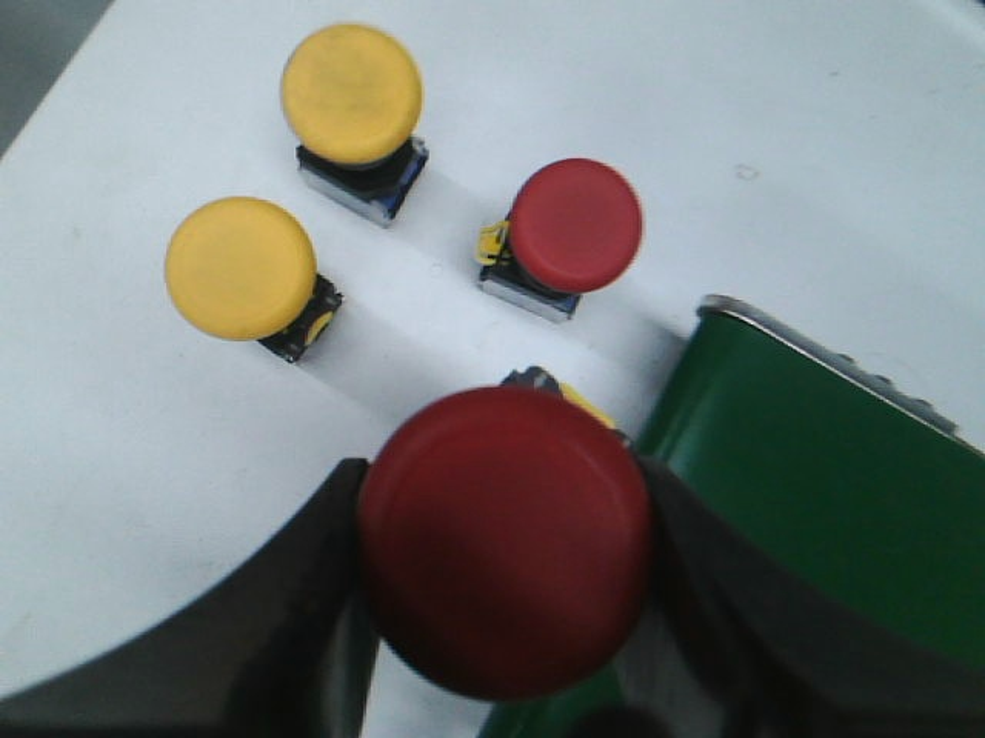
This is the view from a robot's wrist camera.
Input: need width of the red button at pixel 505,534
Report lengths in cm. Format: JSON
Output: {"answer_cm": 3.7}
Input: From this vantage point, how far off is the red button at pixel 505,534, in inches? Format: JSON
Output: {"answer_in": 3.7}
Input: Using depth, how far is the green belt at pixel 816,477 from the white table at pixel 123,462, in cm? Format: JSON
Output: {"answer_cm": 22.0}
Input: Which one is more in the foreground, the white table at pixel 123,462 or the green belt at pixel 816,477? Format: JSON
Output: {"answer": "green belt"}
